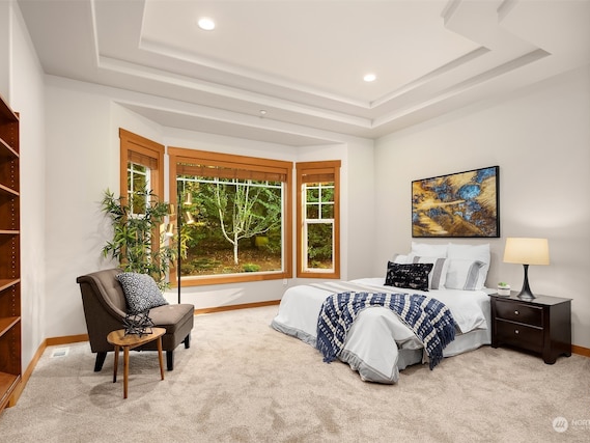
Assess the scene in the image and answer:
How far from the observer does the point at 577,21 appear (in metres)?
2.78

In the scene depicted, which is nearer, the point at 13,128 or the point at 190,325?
the point at 13,128

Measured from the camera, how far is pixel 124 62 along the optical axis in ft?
12.3

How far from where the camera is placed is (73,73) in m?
3.75

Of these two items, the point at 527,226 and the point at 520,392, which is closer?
the point at 520,392

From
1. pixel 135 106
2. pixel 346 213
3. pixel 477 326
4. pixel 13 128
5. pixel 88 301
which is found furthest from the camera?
pixel 346 213

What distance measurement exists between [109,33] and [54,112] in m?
1.20

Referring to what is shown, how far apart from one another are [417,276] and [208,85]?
3270mm

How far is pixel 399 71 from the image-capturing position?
4.14 metres

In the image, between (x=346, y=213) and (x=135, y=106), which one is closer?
(x=135, y=106)

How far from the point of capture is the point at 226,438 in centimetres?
211

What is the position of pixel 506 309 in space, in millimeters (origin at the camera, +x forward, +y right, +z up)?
(3601, 2112, -879)

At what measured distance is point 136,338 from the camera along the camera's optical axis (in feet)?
8.90

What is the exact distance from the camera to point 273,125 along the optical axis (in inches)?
208

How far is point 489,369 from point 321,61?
134 inches

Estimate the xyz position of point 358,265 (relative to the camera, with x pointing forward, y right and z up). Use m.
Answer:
(5.98, 1.05, -0.72)

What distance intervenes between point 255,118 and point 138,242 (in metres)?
2.30

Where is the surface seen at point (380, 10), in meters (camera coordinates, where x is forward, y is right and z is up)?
(3.02, 0.71, 1.76)

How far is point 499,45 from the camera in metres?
3.31

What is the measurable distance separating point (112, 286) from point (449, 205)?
409 centimetres

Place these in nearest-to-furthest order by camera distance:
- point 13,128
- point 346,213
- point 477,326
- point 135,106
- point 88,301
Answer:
point 13,128 → point 88,301 → point 477,326 → point 135,106 → point 346,213

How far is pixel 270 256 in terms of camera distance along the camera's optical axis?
6437 millimetres

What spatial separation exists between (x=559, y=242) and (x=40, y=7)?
5.00 meters
